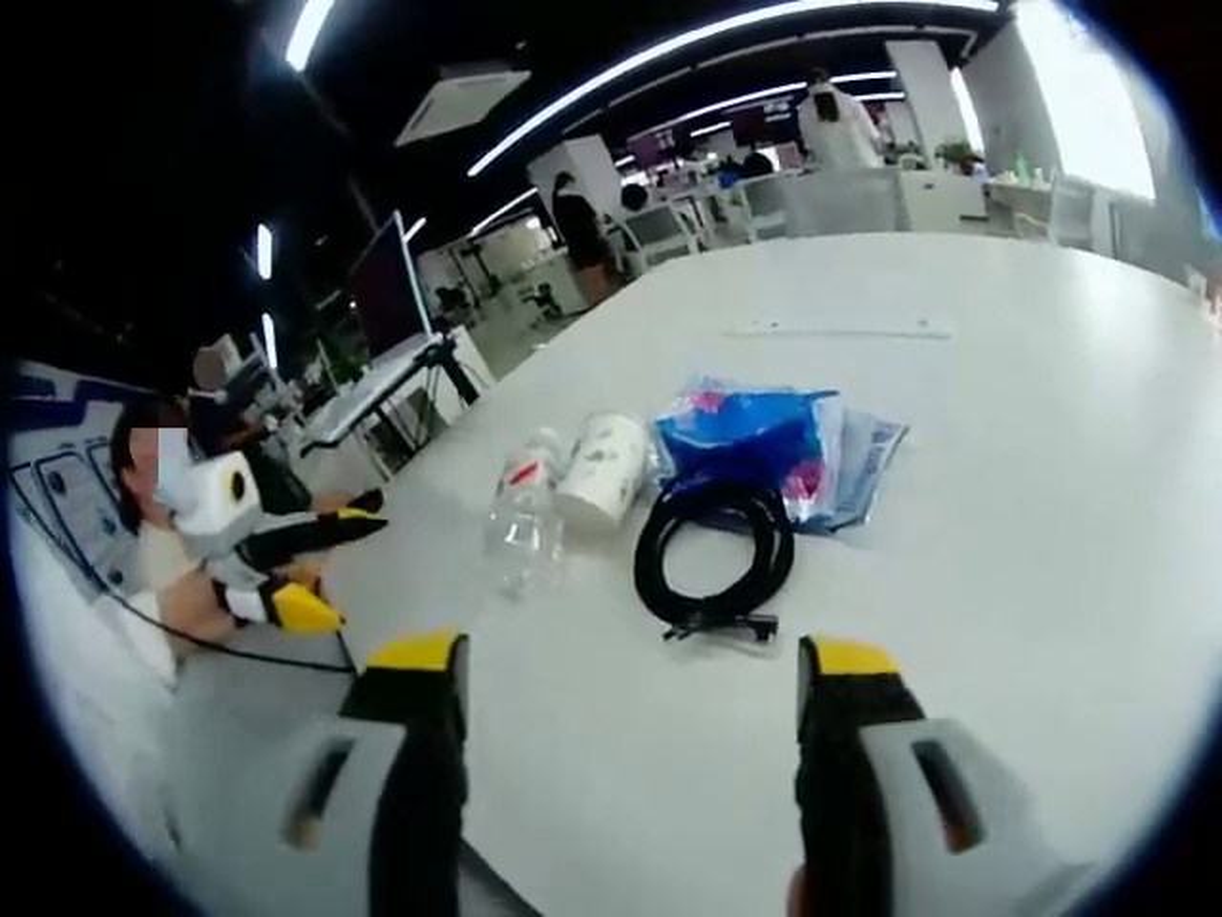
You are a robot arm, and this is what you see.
Can you estimate how wide the white paper cup at pixel (600, 486) actually is?
Options: 2.0 in | 3.4 in
2.0 in
Please identify which of the monitor at pixel (388, 297) and the white paper cup at pixel (600, 486) is nearest the camera.
Options: the white paper cup | the monitor
the white paper cup
What's your best estimate of how long the white paper cup at pixel (600, 486) is?
Options: 2.5 in | 3.7 in
3.7 in
